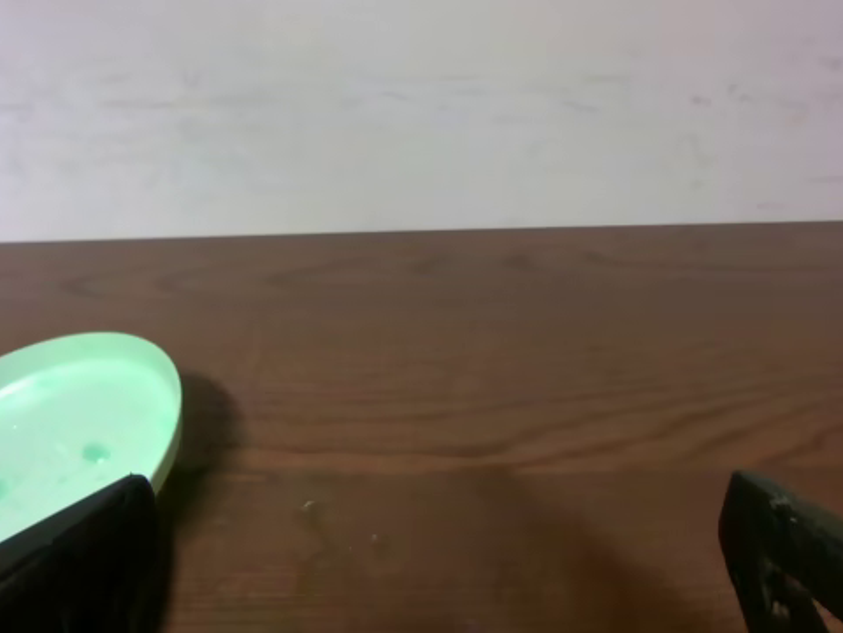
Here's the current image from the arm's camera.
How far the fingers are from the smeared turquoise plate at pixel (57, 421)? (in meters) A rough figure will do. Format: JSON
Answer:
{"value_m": 0.32}
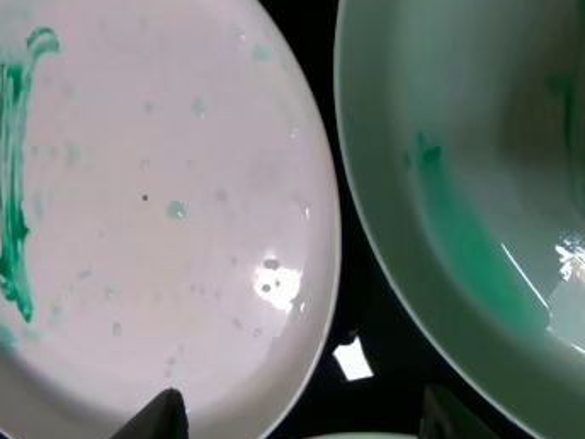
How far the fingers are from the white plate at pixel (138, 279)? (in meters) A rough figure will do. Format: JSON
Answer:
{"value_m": 0.11}
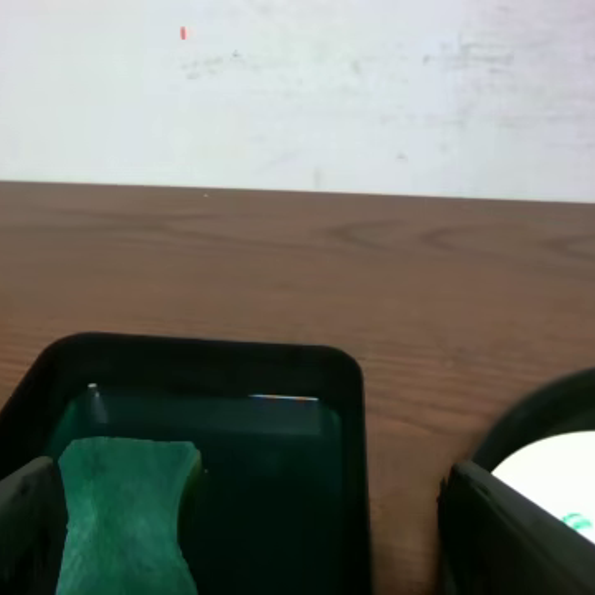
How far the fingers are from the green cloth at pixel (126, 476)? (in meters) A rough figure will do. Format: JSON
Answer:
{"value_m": 0.18}
